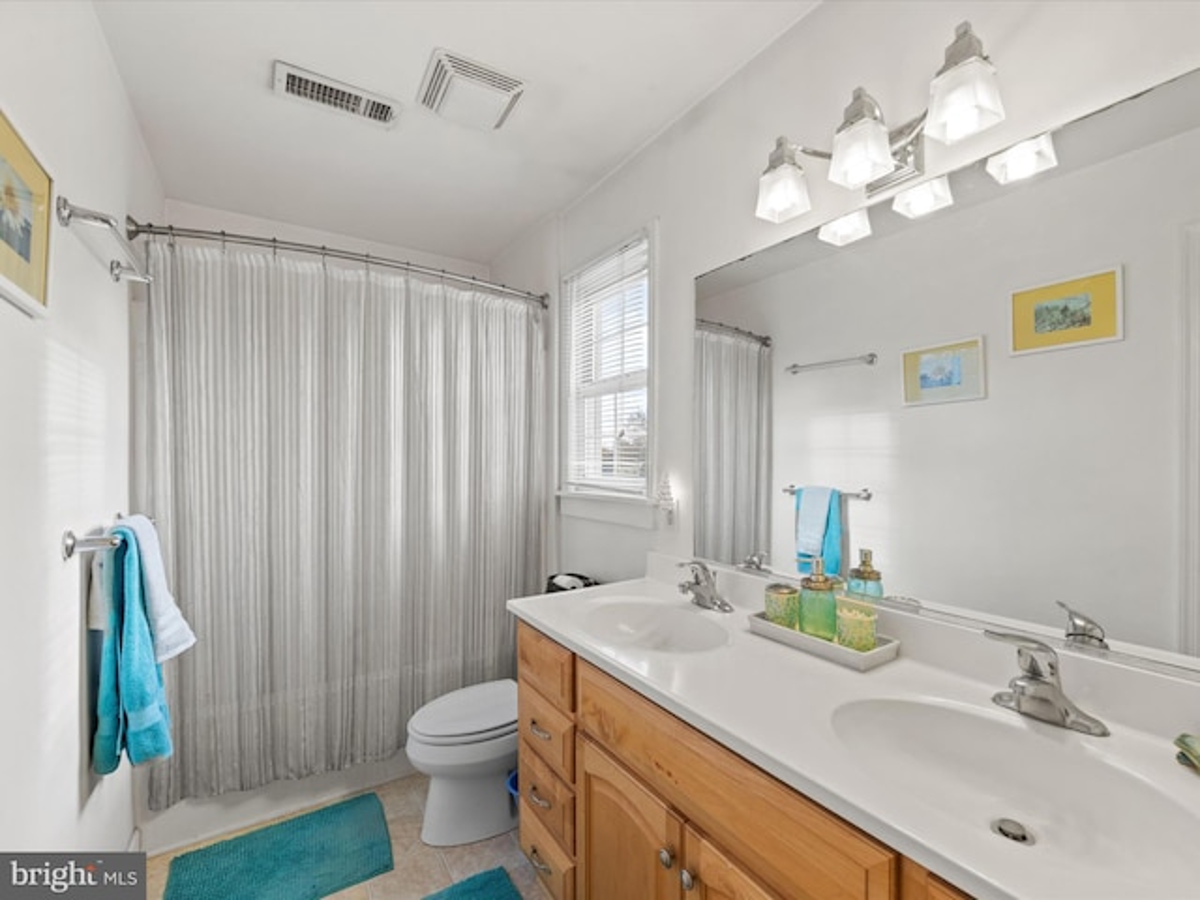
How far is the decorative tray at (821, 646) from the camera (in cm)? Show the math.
Endpoints: (748, 625), (898, 656)
Physical size ≈ 31.9 cm
Apparent size = sqrt((898 - 748)^2 + (656 - 625)^2) = 153 px
Focal length ≈ 540 px
Distance from the camera = focal length * physical size / apparent size = 540 * 31.9 / 153 = 112.6 cm
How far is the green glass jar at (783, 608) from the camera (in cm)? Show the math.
Endpoints: (782, 583), (782, 626)
Physical size ≈ 10.4 cm
Apparent size = 626 - 583 = 43 px
Distance from the camera = focal length * physical size / apparent size = 540 * 10.4 / 43 = 130.6 cm
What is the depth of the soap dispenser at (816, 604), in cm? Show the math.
Endpoints: (818, 557), (818, 638)
Physical size ≈ 18.3 cm
Apparent size = 638 - 557 = 81 px
Distance from the camera = focal length * physical size / apparent size = 540 * 18.3 / 81 = 122.0 cm
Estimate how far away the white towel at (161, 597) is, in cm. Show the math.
Endpoints: (135, 514), (176, 657)
Physical size ≈ 39.2 cm
Apparent size = sqrt((176 - 135)^2 + (657 - 514)^2) = 149 px
Distance from the camera = focal length * physical size / apparent size = 540 * 39.2 / 149 = 142.1 cm
